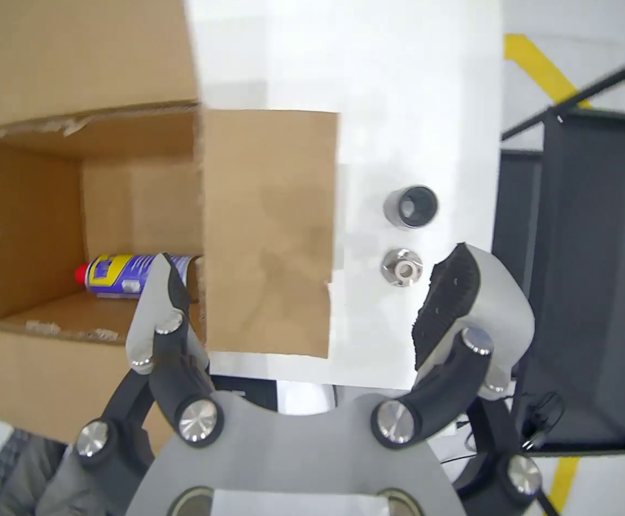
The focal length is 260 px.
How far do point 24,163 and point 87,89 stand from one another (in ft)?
0.692

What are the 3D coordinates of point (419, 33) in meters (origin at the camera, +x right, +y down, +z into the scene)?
(0.147, -0.309, 0.325)

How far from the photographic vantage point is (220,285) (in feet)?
0.807

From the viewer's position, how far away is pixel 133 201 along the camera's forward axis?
1.307ft

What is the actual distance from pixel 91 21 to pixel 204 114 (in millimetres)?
119

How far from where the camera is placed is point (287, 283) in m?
0.245

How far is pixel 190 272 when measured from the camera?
1.177 ft

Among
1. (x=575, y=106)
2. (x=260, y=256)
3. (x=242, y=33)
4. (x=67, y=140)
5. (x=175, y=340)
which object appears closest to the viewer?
(x=175, y=340)

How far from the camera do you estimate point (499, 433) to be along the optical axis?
0.070 meters

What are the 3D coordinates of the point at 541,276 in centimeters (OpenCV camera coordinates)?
(51.3, 4.4, 56.7)

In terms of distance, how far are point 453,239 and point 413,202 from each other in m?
0.113

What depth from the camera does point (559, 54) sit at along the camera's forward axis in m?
0.841

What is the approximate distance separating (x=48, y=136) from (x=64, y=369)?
263mm

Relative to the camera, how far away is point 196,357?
0.281 feet

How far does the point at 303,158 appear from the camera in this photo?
0.222 metres

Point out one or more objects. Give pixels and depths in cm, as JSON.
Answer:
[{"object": "box", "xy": [78, 193], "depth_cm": 40.0}, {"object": "silver metal fitting", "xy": [401, 267], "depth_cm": 38.0}, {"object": "small dark cylinder", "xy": [411, 205], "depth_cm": 30.9}, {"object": "can", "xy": [124, 275], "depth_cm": 35.2}]

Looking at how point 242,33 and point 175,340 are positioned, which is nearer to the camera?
point 175,340

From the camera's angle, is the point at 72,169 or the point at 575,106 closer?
the point at 72,169
